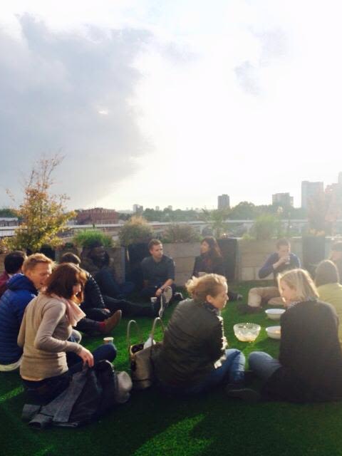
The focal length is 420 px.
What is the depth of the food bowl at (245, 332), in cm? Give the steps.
Edge pixels: (233, 330), (260, 330)
True span ≈ 30.8 cm
Span in pixels = 260 - 233 = 27 px
Distance = focal length × true span / span in pixels = 420 × 30.8 / 27 = 479.1 cm
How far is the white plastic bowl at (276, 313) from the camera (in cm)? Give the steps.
Edge pixels: (264, 310), (284, 310)
True span ≈ 27.9 cm
Span in pixels = 284 - 264 = 20 px
Distance = focal length × true span / span in pixels = 420 × 27.9 / 20 = 585.9 cm
